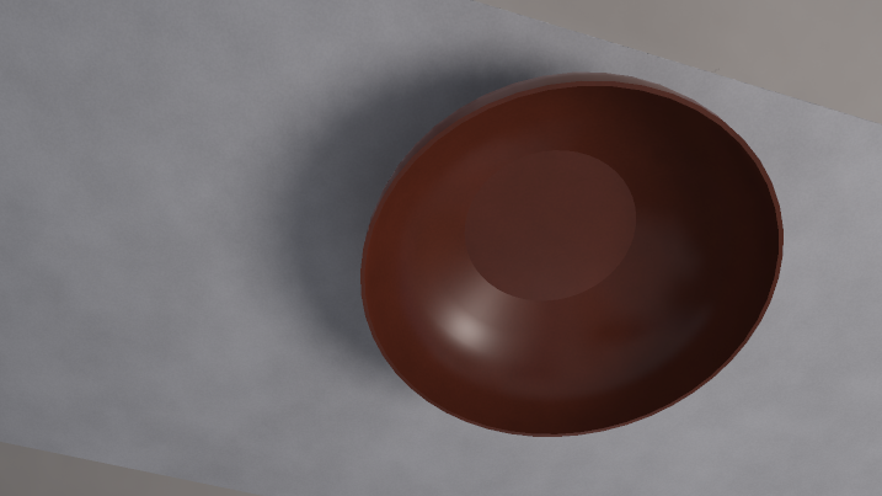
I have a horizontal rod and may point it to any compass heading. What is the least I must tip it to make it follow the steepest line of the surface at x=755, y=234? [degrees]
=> 71 deg.
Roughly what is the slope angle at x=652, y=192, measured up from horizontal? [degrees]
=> 23 deg.
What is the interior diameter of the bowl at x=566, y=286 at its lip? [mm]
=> 123 mm.
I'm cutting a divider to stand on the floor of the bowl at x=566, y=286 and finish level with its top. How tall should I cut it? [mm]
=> 36 mm.
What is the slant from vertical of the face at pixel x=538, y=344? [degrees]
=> 59 deg.
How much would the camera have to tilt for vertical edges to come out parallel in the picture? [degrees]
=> 60 deg.
